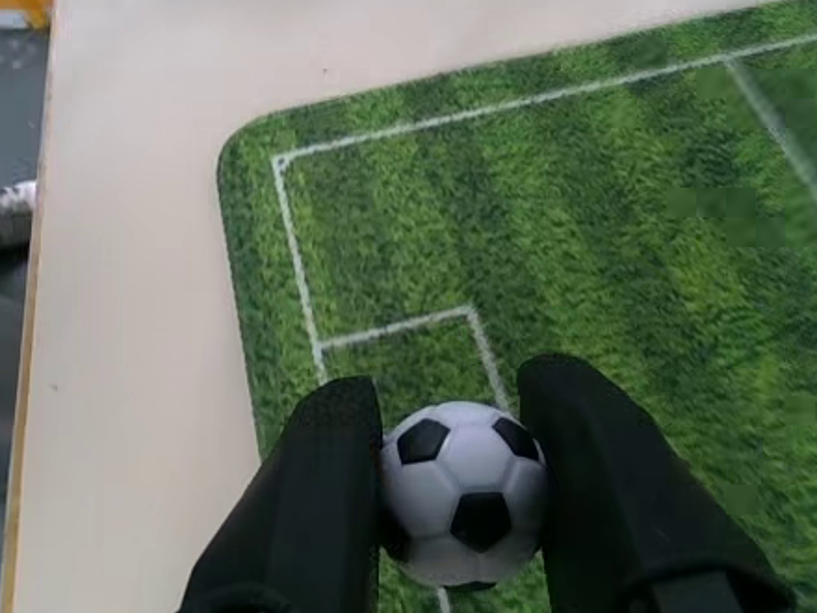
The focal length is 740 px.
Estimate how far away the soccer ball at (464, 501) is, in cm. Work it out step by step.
True span ≈ 2.1 cm
Edges: (464, 402), (464, 587)
Span in pixels = 587 - 402 = 185 px
Distance from the camera = focal length * true span / span in pixels = 740 * 2.1 / 185 = 8.4 cm
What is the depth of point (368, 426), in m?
0.083
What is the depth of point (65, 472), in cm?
12.9
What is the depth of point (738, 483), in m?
0.121
